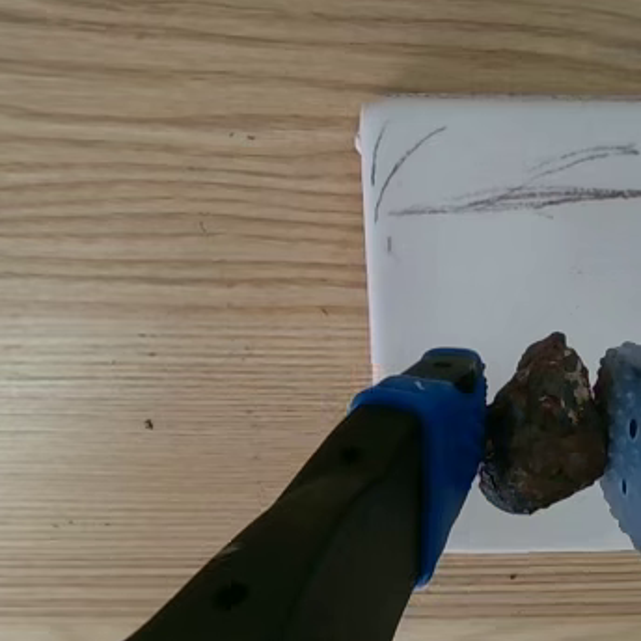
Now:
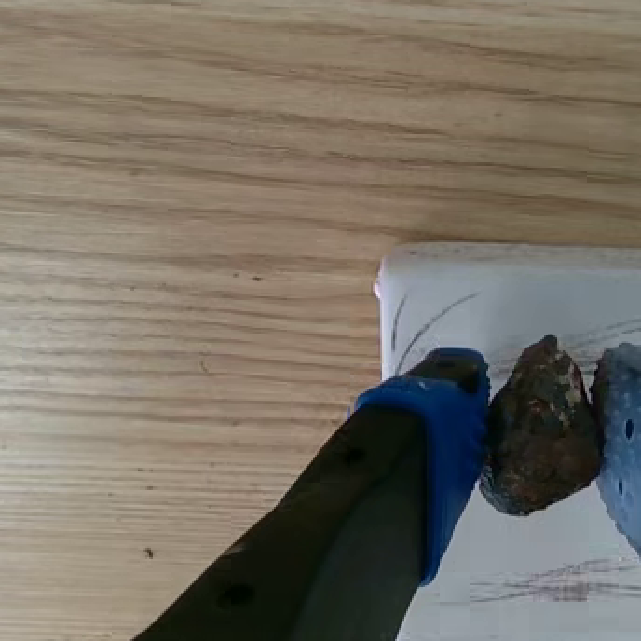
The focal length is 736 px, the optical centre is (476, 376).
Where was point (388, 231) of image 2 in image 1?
[367, 88]
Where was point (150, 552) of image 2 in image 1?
[150, 423]
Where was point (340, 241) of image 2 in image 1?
[324, 98]
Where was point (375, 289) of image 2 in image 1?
[356, 145]
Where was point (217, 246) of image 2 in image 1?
[214, 106]
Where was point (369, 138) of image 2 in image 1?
out of view
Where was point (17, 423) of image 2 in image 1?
[29, 291]
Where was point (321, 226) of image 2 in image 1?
[307, 84]
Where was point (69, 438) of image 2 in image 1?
[77, 305]
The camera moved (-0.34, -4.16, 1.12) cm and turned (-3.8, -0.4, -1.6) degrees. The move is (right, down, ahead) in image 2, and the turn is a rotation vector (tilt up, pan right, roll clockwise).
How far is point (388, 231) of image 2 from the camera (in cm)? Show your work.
In image 1: (367, 88)
Lens distortion: small
Without the rotation = (367, 88) rotated by (3.8, 0.4, 1.6) degrees = (378, 27)
Shift in y = 27 − 231 = -204 px
Pixels from centre = 27 − 376 = -349 px
Depth = (focal length × move down − pixels from centre × move ahead) ÷ shift = (736 × (-4.16) − (-349) × 1.12) ÷ (-204) = (-3061.76 − (-390.88)) ÷ (-204) = -2670.88 ÷ (-204) = 13.1 cm
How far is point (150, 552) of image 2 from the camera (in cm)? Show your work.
In image 1: (150, 423)
Lens distortion: small
Without the rotation = (150, 423) rotated by (3.8, 0.4, 1.6) degrees = (156, 365)
Shift in y = 365 − 552 = -187 px
Pixels from centre = 365 − 376 = -11 px
Depth = (focal length × move down − pixels from centre × move ahead) ÷ shift = (736 × (-4.16) − (-11) × 1.12) ÷ (-187) = (-3061.76 − (-12.32)) ÷ (-187) = -3049.44 ÷ (-187) = 16.3 cm
